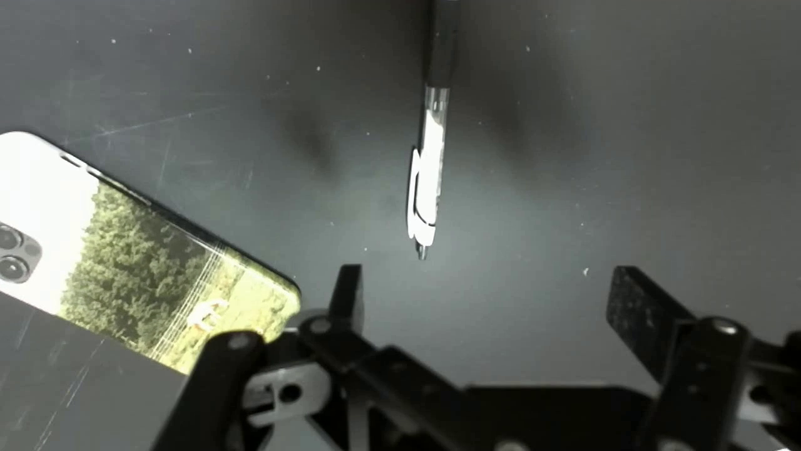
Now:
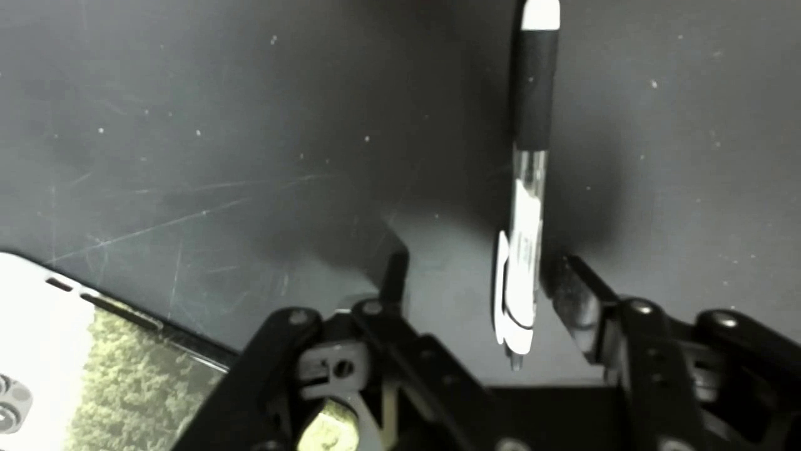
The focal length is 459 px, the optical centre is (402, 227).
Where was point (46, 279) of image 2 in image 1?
[60, 156]
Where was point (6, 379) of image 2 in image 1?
[21, 236]
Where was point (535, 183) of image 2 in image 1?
[440, 113]
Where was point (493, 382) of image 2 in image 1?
[406, 270]
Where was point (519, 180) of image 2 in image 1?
[428, 110]
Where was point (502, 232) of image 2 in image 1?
[415, 150]
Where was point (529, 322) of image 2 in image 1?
[433, 220]
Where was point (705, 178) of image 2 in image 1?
[564, 123]
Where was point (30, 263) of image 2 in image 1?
[47, 143]
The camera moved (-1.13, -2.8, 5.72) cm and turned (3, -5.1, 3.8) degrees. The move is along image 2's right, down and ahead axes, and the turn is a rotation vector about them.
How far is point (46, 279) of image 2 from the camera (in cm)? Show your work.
Match in image 1: (60, 156)
Lens distortion: small
Corrected for the turn = (60, 156) rotated by (-3, 5.1, -3.8) degrees = (118, 204)
Parallax in y = 204 - 279 = -75 px
Pixels from centre = 204 - 227 = -23 px
Depth = (focal length · move down - pixels from centre · move ahead) / parallax = (459 · (-2.8) - (-23) · 5.72) / (-75) = (-1285.2 - (-131.56)) / (-75) = -1153.64 / (-75) = 15.4 cm
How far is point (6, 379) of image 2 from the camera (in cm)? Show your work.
Match in image 1: (21, 236)
Lens distortion: small
Corrected for the turn = (21, 236) rotated by (-3, 5.1, -3.8) degrees = (86, 281)
Parallax in y = 281 - 379 = -98 px
Pixels from centre = 281 - 227 = 54 px
Depth = (focal length · move down - pixels from centre · move ahead) / parallax = (459 · (-2.8) - 54 · 5.72) / (-98) = (-1285.2 - 308.88) / (-98) = -1594.08 / (-98) = 16.3 cm
